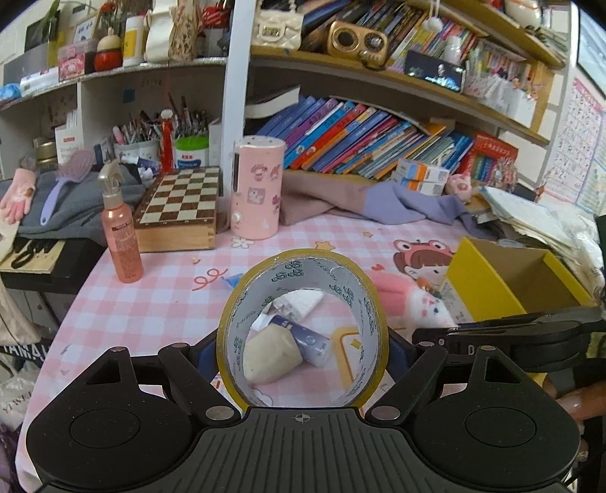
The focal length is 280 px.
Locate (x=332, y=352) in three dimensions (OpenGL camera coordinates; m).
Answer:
(0.033, -0.106, -0.321)

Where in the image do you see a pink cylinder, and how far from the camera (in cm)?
[258,186], 42.7 cm

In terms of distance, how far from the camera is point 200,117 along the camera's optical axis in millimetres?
689

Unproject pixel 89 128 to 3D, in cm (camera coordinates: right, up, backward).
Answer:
(-56.9, 35.3, -52.5)

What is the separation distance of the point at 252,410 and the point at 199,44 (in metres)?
0.701

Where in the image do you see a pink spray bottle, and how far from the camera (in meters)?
[121,231], 0.310 meters

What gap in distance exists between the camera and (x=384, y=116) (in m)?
0.628

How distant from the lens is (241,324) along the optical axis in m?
0.130

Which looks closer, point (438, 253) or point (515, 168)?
point (438, 253)

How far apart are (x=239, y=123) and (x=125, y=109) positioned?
1.653ft

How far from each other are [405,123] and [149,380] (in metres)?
0.754

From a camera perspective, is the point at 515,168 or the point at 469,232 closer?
the point at 469,232

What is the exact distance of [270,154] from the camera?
1.329 feet

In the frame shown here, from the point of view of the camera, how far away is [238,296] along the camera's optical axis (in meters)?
0.129

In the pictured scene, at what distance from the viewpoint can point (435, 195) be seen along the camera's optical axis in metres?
0.713

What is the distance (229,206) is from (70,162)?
1.370ft

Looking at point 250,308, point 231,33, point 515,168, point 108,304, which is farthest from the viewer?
point 515,168

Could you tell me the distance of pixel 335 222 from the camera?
1.907 ft

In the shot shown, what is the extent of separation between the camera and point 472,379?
0.221 ft

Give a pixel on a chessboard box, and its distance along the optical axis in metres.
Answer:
(178, 212), 0.432 metres
